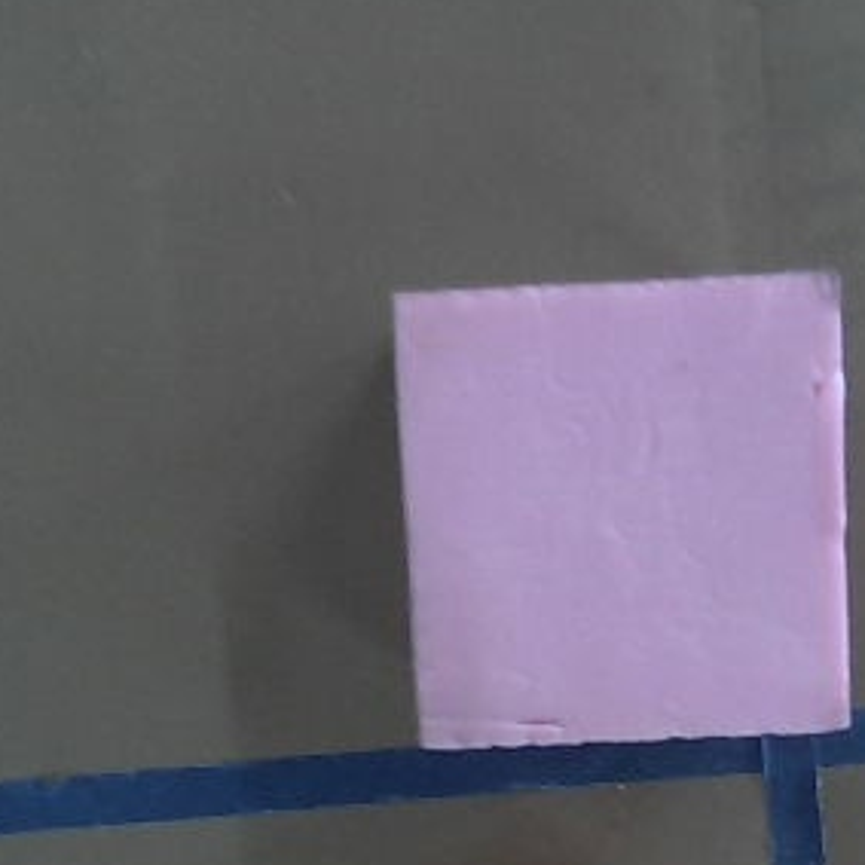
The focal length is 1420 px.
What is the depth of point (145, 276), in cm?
25.5
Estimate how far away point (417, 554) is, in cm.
19.8
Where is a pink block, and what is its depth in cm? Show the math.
Location: (622, 508)
Edge pixels: (615, 281), (638, 739)
Size in the image = √((638 − 615)² + (739 − 281)²) = 459 px
Physical size ≈ 6.4 cm
Distance = focal length × physical size / size in the image = 1420 × 6.4 / 459 = 19.8 cm
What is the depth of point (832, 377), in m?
0.195
